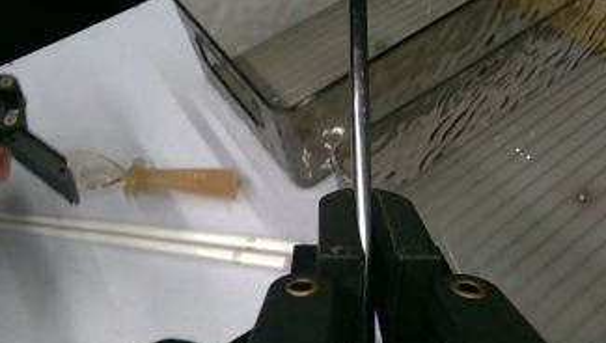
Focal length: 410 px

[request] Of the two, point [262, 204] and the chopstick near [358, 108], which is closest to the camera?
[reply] the chopstick near [358, 108]
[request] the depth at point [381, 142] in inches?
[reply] ~8.1 inches
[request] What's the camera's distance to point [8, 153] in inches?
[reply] ~8.6 inches
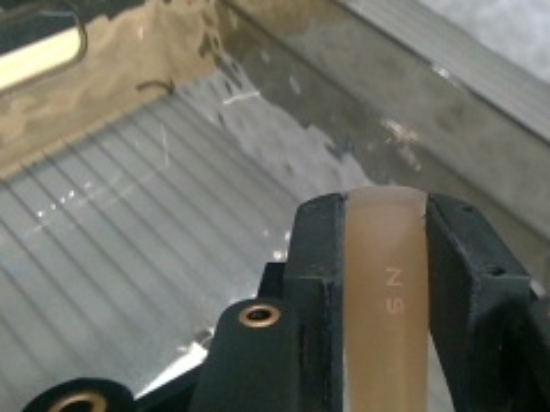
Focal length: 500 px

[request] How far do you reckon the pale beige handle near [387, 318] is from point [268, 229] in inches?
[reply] ~5.8 inches
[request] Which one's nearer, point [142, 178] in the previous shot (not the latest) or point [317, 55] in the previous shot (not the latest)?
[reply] point [142, 178] in the previous shot (not the latest)
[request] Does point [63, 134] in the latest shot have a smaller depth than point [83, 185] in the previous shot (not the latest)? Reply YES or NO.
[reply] YES
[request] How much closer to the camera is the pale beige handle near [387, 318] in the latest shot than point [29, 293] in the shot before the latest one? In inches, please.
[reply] 7.0 inches
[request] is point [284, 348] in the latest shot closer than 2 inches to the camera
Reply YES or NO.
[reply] NO
